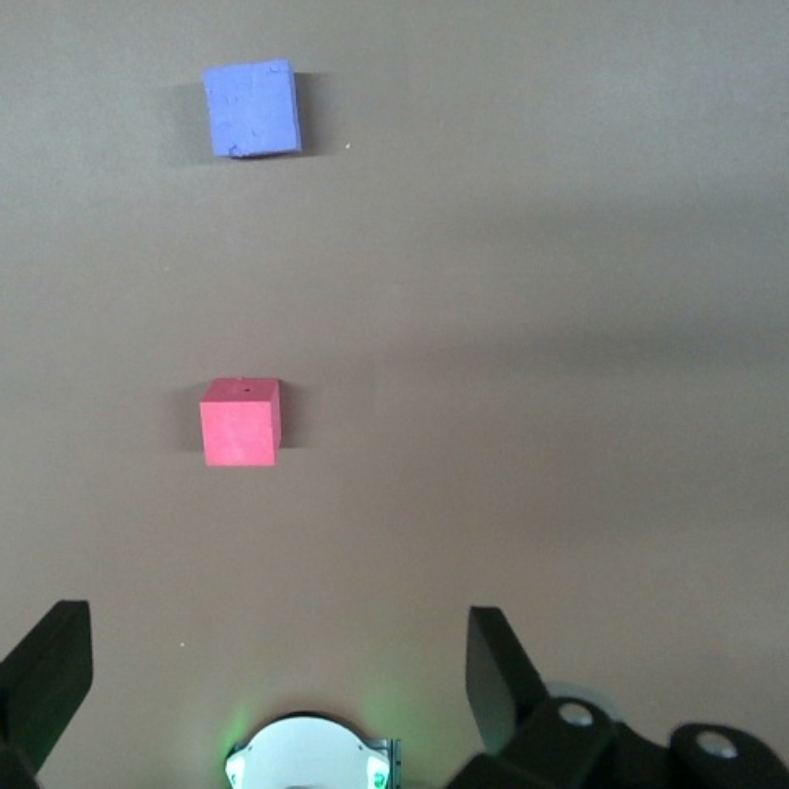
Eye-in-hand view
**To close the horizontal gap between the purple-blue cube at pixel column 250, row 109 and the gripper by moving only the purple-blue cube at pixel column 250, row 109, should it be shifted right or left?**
right

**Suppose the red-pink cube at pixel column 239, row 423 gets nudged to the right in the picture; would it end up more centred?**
yes

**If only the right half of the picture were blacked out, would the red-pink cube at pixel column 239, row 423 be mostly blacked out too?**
no

